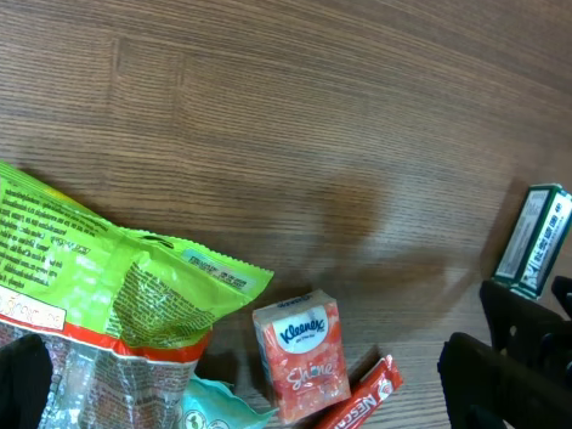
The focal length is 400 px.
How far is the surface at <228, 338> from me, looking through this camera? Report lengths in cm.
25.5 cm
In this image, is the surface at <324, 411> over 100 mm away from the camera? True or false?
true
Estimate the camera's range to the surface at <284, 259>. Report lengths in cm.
26.8 cm
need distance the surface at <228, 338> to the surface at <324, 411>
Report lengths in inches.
4.1 in
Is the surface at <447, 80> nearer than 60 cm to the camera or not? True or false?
true
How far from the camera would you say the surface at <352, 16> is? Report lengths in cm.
27.3 cm
